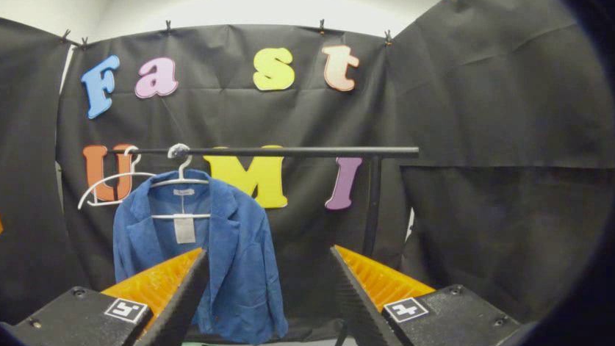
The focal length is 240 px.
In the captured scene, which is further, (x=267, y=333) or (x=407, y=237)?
(x=407, y=237)

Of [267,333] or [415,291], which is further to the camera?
[267,333]

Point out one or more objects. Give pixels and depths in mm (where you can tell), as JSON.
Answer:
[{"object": "empty white hanger", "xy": [109, 181]}, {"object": "blue jacket", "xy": [236, 265], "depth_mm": 541}, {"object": "black rail", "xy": [301, 150], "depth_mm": 394}]

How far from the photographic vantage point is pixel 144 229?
1.482ft

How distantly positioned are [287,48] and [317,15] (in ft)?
1.694

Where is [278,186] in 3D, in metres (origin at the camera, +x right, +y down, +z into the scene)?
(-0.128, 0.070, 1.031)

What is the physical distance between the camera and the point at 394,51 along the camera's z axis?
107.9 cm

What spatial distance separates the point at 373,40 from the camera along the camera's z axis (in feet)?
3.775

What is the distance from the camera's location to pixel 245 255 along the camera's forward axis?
547 millimetres

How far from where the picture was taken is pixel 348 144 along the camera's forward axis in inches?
43.75

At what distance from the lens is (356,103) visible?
113.2cm

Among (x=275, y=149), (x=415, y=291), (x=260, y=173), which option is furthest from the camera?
(x=260, y=173)

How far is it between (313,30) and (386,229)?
127.1 cm

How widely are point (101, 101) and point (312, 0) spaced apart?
1559 millimetres

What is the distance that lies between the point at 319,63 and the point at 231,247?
3.437 feet

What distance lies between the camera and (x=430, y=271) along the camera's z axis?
3.054 ft

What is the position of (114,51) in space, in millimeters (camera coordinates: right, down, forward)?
(-1020, -753, 788)

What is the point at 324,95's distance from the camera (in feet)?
3.560
